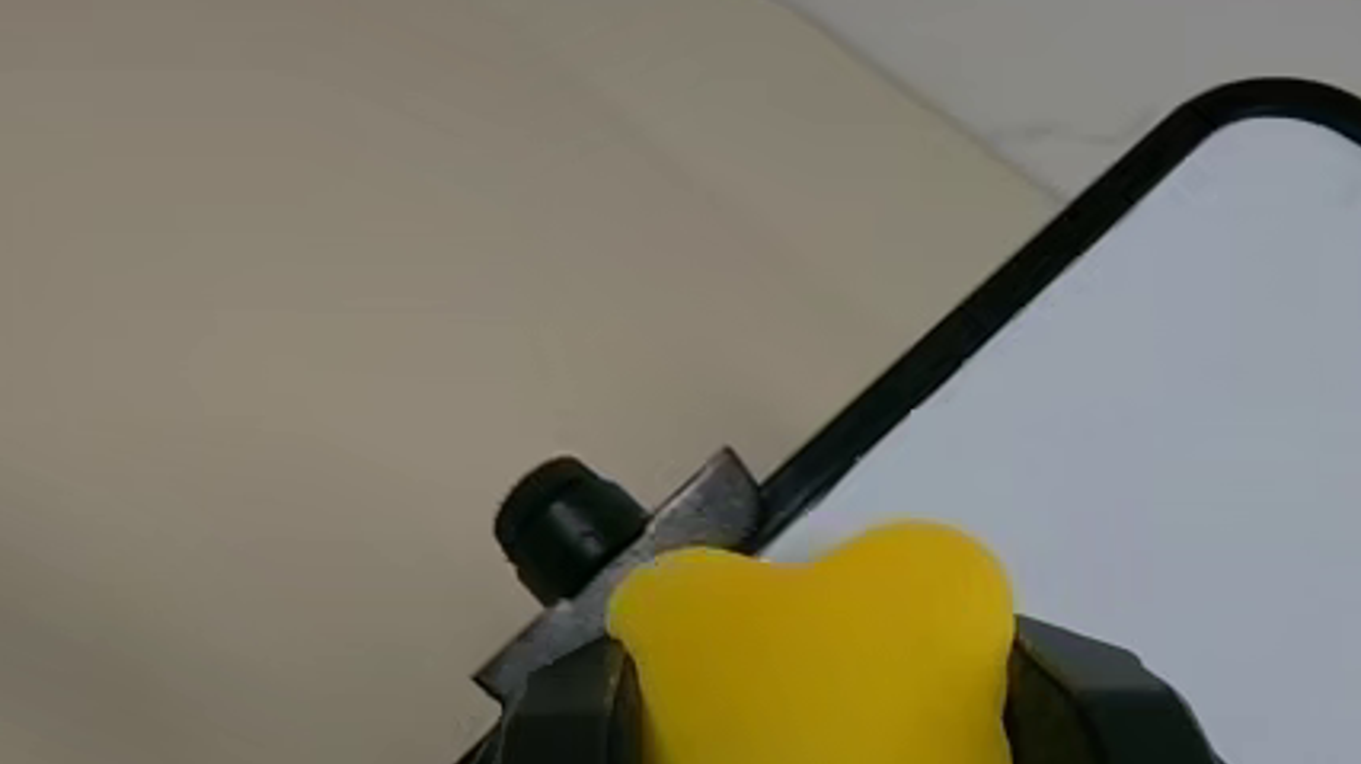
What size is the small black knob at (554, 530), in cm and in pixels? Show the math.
Physical size ≈ 1.3 cm
Edge pixels: (516, 569), (606, 479)
Size in the image = √((606 − 516)² + (569 − 479)²) = 127 px
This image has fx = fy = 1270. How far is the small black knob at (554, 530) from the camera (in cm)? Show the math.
Depth = focal length × physical size / size in the image = 1270 × 1.3 / 127 = 13.0 cm
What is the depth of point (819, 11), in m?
0.53
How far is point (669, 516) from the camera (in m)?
0.12
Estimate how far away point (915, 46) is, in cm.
51.2
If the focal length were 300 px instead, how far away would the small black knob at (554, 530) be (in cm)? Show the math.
Depth = focal length × physical size / size in the image = 300 × 1.3 / 127 = 3.1 cm
